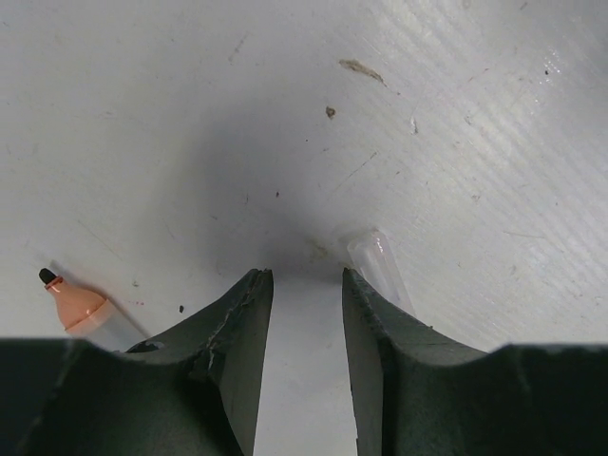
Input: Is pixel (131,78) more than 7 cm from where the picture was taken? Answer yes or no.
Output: yes
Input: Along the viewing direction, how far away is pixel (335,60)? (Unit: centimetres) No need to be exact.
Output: Pixel (335,60) sits about 12 cm away.
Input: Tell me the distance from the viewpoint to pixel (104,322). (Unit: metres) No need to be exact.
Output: Pixel (104,322) sits about 0.16 m away.
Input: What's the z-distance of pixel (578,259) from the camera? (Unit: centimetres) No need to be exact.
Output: 14 cm.
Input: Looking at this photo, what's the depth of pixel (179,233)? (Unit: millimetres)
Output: Maybe 150 mm.
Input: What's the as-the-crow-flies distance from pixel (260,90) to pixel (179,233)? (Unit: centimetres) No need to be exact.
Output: About 6 cm.
